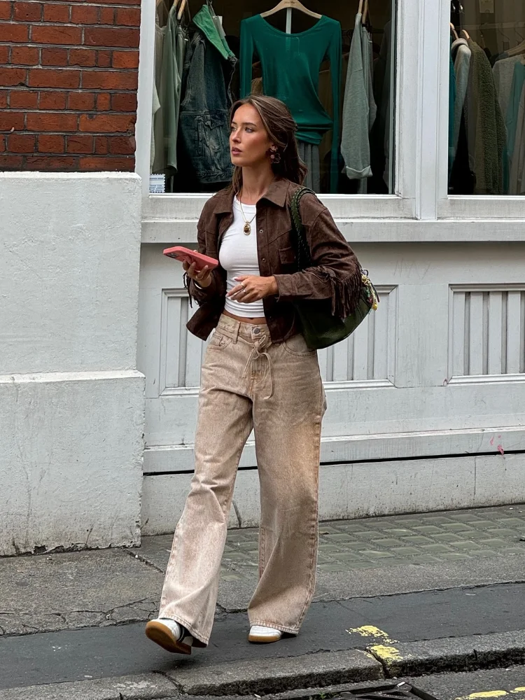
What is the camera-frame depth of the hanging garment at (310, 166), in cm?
713.7
